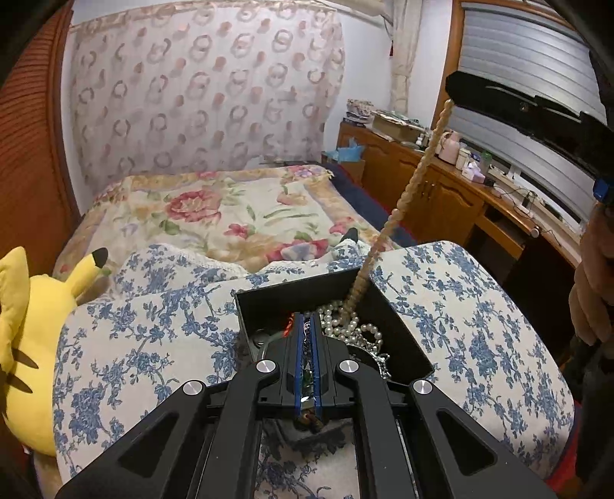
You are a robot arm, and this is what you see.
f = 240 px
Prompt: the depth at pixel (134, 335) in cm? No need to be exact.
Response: ~19 cm.

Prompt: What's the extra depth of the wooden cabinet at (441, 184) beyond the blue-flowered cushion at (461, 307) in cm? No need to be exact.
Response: ~96 cm.

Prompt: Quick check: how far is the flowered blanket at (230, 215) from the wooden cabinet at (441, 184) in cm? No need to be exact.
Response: ~123 cm.

